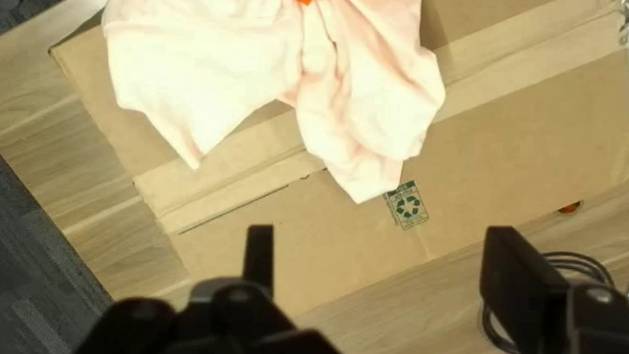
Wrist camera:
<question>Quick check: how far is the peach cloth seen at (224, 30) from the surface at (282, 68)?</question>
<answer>Around 55 millimeters, point to point.</answer>
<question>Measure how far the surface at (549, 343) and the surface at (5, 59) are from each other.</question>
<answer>Roughly 784 millimeters in a straight line.</answer>
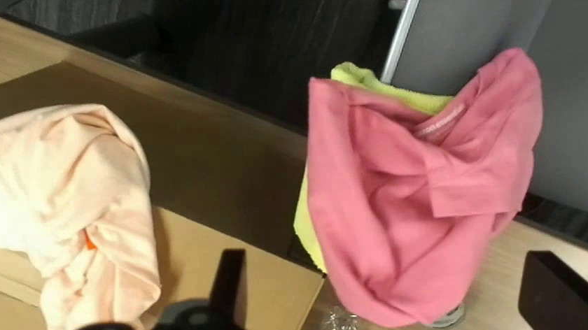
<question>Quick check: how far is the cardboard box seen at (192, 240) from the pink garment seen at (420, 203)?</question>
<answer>Around 291 millimeters, point to point.</answer>
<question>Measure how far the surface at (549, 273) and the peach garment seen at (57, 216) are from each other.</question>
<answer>Roughly 490 millimeters in a straight line.</answer>
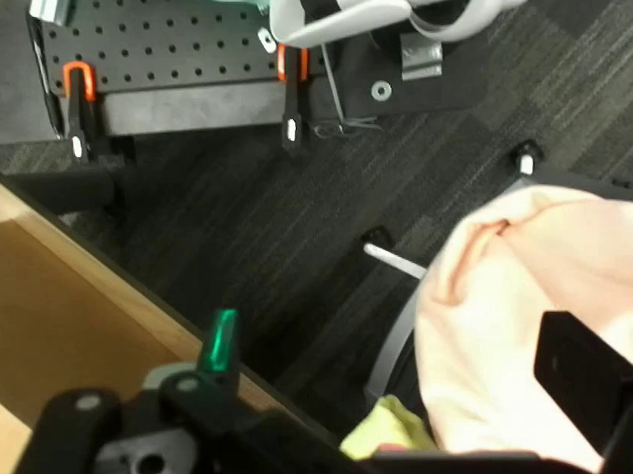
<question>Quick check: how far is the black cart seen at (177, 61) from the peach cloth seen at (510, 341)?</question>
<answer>Around 454 millimeters, point to point.</answer>
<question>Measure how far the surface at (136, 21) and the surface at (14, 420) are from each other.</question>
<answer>Roughly 404 millimeters in a straight line.</answer>
